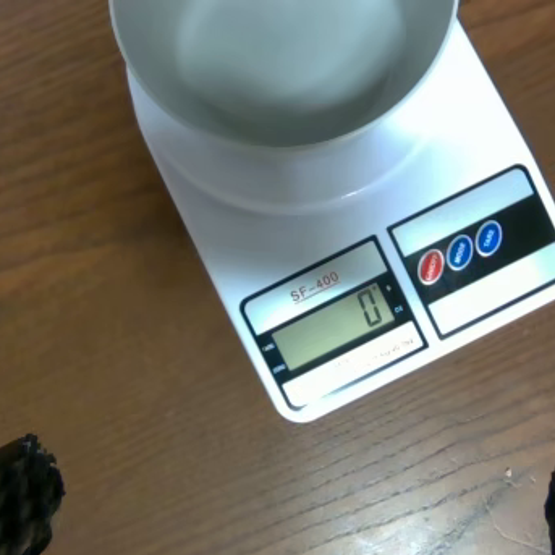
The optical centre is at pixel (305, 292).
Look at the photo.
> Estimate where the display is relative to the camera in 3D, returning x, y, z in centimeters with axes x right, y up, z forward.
(2.3, -1.0, 23.2)
